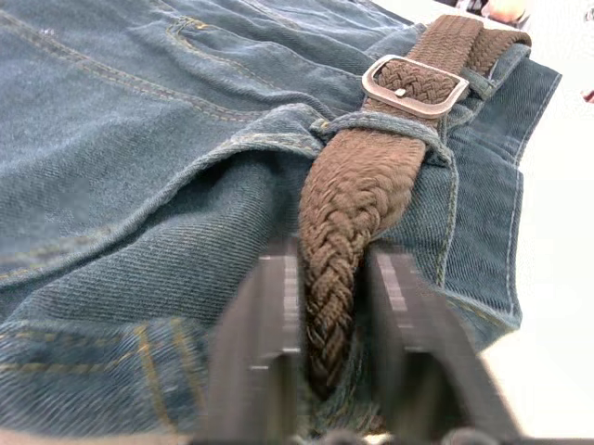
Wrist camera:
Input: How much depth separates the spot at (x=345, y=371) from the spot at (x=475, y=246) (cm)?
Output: 5.2 cm
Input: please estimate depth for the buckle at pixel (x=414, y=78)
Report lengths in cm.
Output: 12.9 cm
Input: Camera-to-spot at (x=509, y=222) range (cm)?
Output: 13.3 cm
